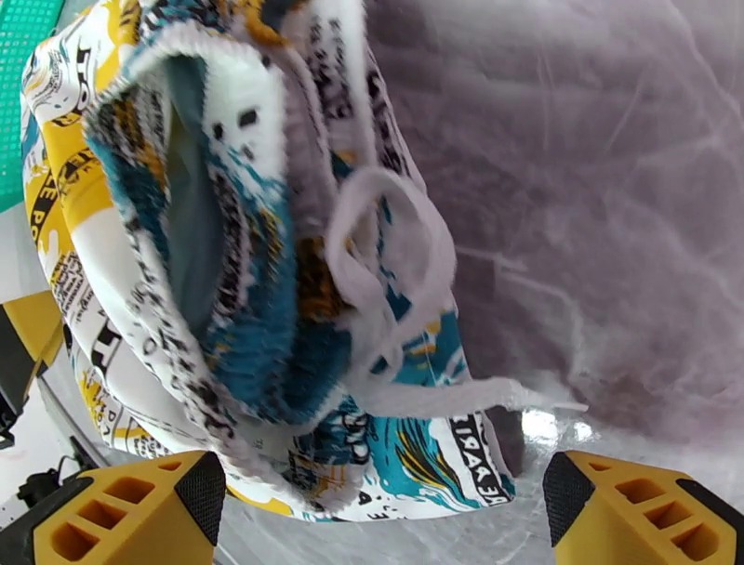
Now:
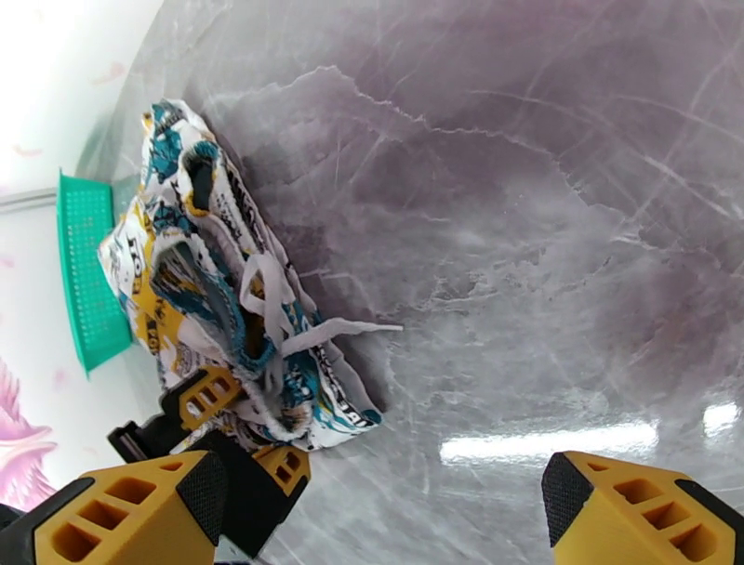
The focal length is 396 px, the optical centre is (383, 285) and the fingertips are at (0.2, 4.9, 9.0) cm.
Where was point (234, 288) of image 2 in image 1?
[300, 224]
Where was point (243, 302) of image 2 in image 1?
[337, 270]
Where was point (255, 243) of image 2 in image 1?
[377, 149]
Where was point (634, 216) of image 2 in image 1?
out of view
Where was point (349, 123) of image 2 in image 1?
[668, 77]
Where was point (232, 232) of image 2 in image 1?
[323, 103]
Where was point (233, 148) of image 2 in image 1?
out of view
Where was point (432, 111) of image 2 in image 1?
out of view
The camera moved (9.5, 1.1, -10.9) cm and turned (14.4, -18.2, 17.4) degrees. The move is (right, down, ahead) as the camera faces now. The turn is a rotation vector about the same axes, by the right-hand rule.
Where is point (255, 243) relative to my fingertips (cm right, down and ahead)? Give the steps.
Same point in image 1: (377, 149)
Lens distortion: small
Without the rotation = (377, 149) rotated by (-14.4, 18.2, -17.4) degrees = (476, 239)
Parallax in x = 476 - 255 = 221 px
Pixels from centre = 476 - 383 = 93 px
Depth = (focal length × move right - pixels from centre × move ahead) / parallax = (396 × 9.5 - 93 × (-10.9)) / 221 = (3762 - (-1013.7)) / 221 = 4775.7 / 221 = 21.6 cm
Right of the camera ≈ -7.3 cm
Down from the camera ≈ -2.4 cm
From the fingertips = (right, down, depth) - fingertips = (-7.3, -2.4, 21.6) - (0.2, 4.9, 9.0) = (-7.5, -7.3, 12.6) cm
Is that point where the fingertips would close? no
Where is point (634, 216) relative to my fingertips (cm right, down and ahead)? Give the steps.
Same point in image 1: out of view, so can't triangulate
Depth ≈ 10.2 cm
Right of the camera ≈ 7.9 cm
Down from the camera ≈ -2.1 cm
From the fingertips = (right, down, depth) - fingertips = (7.9, -2.1, 10.2) - (0.2, 4.9, 9.0) = (7.7, -7.0, 1.2) cm
Is that point where the fingertips would close? no
